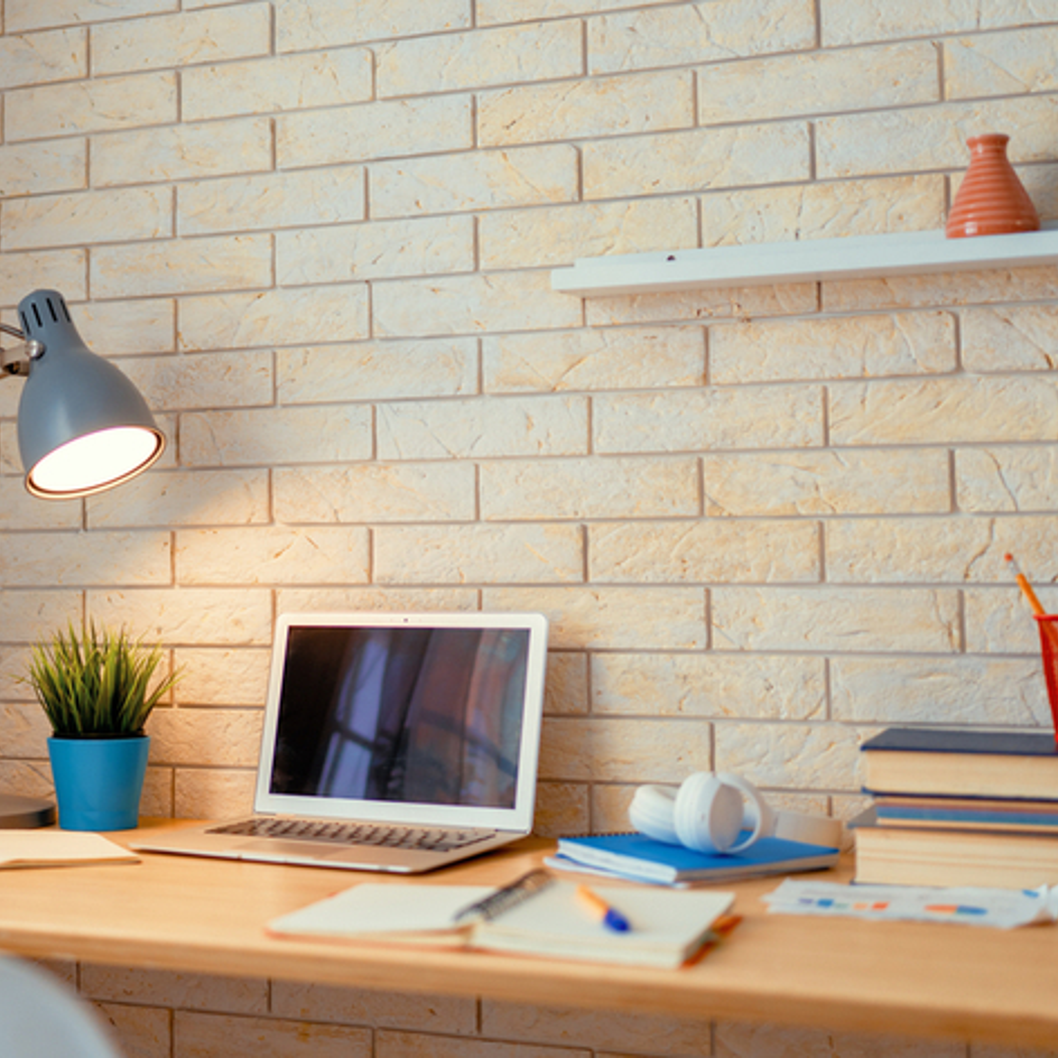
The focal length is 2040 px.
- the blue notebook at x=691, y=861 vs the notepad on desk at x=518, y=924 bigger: notepad on desk
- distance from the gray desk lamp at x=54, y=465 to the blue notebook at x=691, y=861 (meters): 0.77
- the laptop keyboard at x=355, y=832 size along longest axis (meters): 0.27
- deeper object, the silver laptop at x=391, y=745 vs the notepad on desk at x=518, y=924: silver laptop
